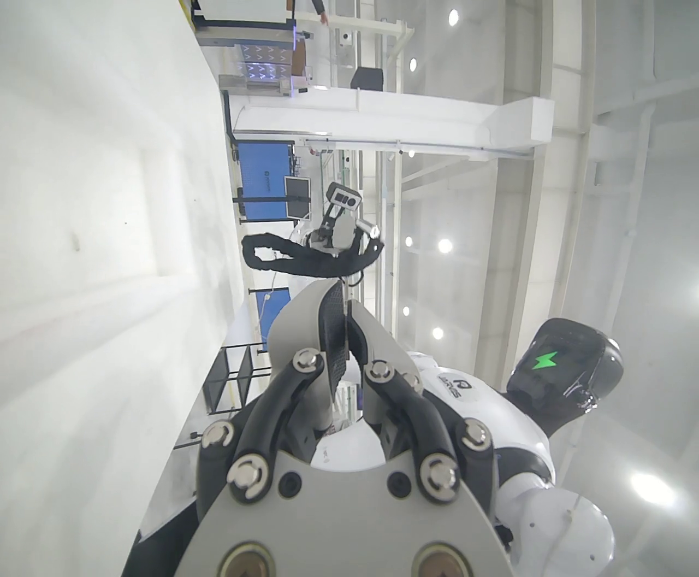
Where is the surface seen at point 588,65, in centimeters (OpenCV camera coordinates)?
(330.0, -306.7, 303.6)

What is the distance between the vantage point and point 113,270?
0.20m

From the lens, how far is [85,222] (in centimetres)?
16.8

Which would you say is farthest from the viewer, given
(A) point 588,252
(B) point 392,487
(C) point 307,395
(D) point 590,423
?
(A) point 588,252

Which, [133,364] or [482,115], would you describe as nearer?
[133,364]

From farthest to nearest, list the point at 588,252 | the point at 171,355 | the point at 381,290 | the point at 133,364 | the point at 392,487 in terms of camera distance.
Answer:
the point at 381,290, the point at 588,252, the point at 171,355, the point at 133,364, the point at 392,487

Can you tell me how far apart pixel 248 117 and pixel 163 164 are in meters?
4.78

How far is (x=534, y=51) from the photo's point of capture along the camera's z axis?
11.611ft

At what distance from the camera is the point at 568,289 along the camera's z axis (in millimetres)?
4248

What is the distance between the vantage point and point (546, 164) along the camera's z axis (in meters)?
3.75

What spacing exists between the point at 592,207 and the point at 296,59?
4836 millimetres

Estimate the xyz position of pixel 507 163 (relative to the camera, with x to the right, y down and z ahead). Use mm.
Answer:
(2799, -2228, 4255)

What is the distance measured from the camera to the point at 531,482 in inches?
14.81

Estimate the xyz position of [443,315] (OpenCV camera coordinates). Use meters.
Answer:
(2.143, 0.407, 5.467)

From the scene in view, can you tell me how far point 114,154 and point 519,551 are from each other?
0.63 metres

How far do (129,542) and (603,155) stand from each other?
5356mm

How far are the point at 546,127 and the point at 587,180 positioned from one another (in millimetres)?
1035

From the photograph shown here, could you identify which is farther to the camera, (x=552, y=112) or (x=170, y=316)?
(x=552, y=112)

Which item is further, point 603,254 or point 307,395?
point 603,254

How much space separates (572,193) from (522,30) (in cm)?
253.1

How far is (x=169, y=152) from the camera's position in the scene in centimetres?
24.7

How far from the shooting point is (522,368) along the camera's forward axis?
594 mm

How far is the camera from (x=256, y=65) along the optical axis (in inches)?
137.58
